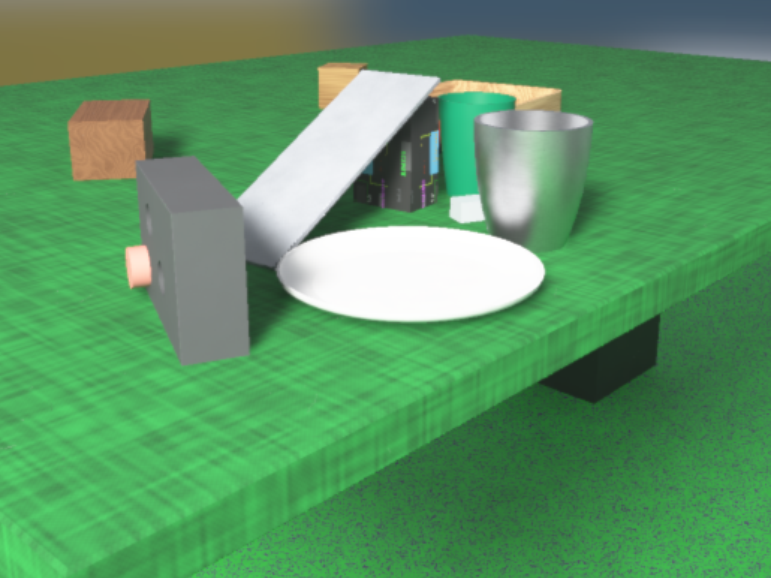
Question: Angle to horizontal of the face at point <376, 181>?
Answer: Roughly 90 deg.

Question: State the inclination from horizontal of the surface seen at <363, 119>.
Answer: Roughly 28 deg.

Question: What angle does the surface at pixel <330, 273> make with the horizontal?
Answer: Roughly 1 deg.

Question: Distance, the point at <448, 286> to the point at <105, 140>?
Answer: Roughly 40.1 cm.

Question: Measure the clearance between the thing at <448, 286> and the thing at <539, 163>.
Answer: Roughly 1.2 cm.

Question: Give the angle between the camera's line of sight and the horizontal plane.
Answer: Roughly 20 deg.

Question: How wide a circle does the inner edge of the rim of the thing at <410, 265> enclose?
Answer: Roughly 16.0 cm.

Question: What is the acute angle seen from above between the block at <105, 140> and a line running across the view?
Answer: Roughly 80 deg.

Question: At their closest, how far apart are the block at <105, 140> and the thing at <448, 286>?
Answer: Roughly 27.8 cm.

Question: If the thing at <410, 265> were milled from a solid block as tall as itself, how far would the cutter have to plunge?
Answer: Roughly 1.1 cm.

